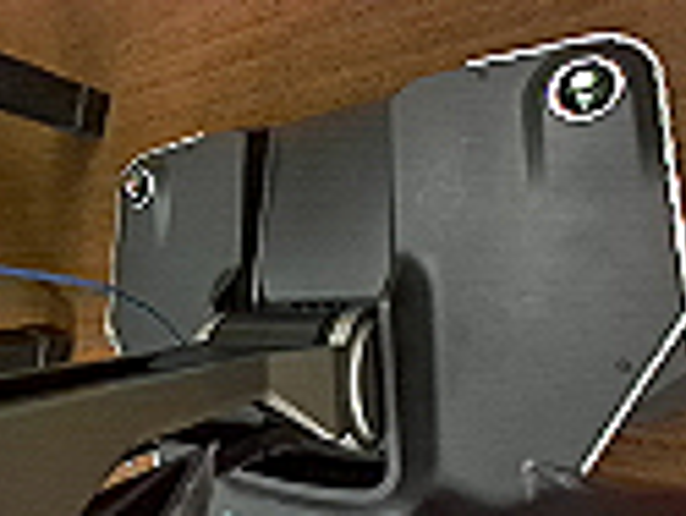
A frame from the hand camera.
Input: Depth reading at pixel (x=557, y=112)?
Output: Approximately 0.45 metres.
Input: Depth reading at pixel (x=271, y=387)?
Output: Approximately 0.35 metres.
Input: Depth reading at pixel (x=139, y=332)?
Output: Approximately 0.64 metres.
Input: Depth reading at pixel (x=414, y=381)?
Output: Approximately 0.46 metres.
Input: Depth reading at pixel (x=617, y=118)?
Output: Approximately 0.43 metres.
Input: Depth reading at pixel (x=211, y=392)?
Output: Approximately 0.29 metres.
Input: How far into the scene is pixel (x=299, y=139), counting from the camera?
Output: Approximately 0.63 metres.
